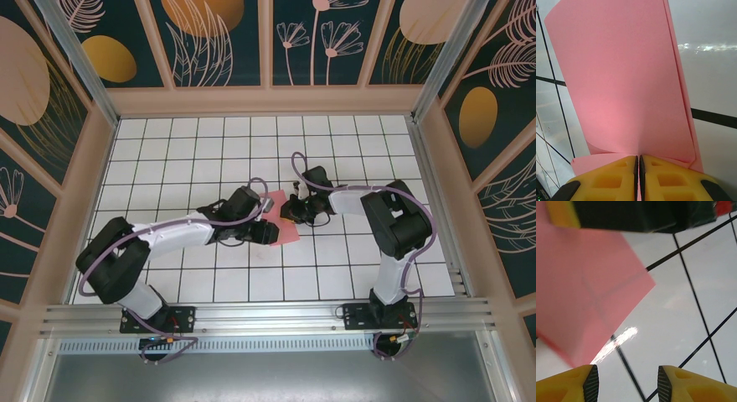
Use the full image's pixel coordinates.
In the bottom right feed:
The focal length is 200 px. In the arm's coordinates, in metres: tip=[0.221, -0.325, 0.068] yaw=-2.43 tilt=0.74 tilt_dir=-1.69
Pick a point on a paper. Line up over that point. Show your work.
Paper: at (575, 293)
Spot straight below the gripper: (579, 349)
Gap right in the image ≈ -0.004 m
Gap up in the image ≈ 0.039 m
Image right, in the arm's axes = (cos(yaw), sin(yaw)) = (cos(-2.43), sin(-2.43)) = (-0.757, -0.653)
Image up, in the arm's axes = (-sin(yaw), cos(yaw)) = (0.653, -0.757)
Move = gap right × image right + gap up × image up = -0.004 × (-0.757, -0.653) + 0.039 × (0.653, -0.757) = (0.028, -0.027) m
Goal = tip + move = (0.221, -0.325) + (0.028, -0.027) = (0.249, -0.352) m
Distance to move = √(0.028² + (-0.027)²) = 0.039 m
Lined up before the move (within 0.02 m)? 0.039 ≥ 0.02, so no
